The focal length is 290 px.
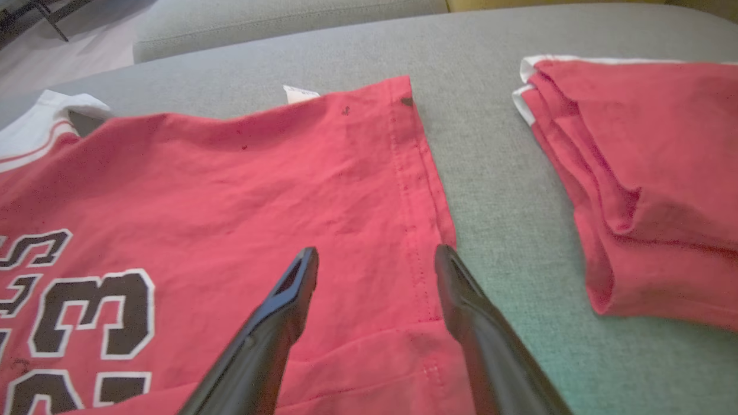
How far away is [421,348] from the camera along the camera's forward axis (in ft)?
0.37

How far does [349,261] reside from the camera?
5.51 inches

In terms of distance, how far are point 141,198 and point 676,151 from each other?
274 millimetres

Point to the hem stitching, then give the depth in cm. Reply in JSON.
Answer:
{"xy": [414, 230], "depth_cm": 14.6}

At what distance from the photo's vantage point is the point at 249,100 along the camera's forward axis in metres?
0.23

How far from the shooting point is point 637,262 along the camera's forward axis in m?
0.11

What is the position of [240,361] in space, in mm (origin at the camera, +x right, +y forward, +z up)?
(-27, 63, -33)

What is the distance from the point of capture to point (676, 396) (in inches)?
4.23

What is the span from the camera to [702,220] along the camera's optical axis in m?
0.10

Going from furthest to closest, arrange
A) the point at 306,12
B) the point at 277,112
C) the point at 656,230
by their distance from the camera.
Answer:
the point at 306,12, the point at 277,112, the point at 656,230

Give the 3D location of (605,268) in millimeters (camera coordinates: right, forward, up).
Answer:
(98, 119, -25)

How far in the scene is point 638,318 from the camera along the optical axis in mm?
123

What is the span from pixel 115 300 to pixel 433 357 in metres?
0.16

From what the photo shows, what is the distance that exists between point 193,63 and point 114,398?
0.989 feet

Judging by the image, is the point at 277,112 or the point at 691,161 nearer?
the point at 691,161

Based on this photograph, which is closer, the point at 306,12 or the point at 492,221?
the point at 492,221

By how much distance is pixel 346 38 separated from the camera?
0.29m

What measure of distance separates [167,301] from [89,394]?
0.05 metres
